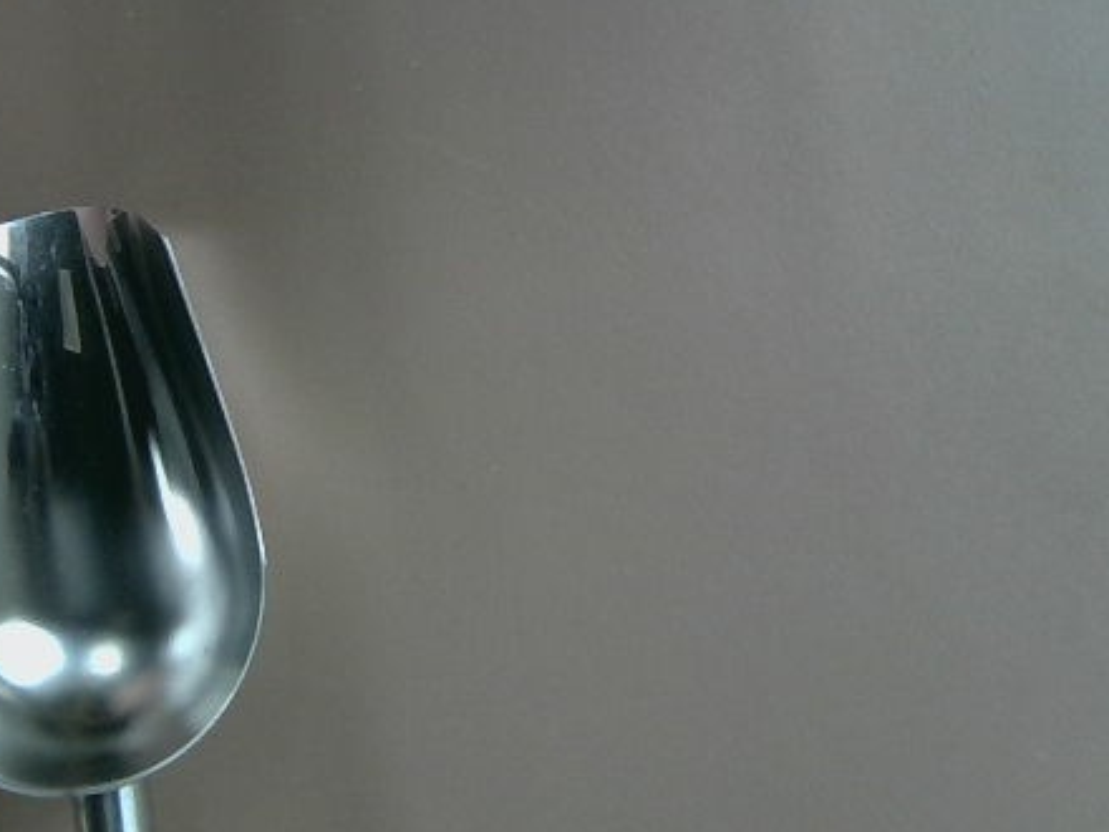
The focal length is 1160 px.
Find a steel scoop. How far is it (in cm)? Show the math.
Location: (69, 495)
Edge pixels: (71, 210), (71, 795)
Apparent size = 795 − 210 = 585 px
Actual size ≈ 15.0 cm
Depth = focal length × actual size ÷ apparent size = 1160 × 15.0 ÷ 585 = 29.7 cm
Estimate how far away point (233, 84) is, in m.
0.325
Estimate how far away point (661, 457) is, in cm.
32.7
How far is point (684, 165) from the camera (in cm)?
32.4
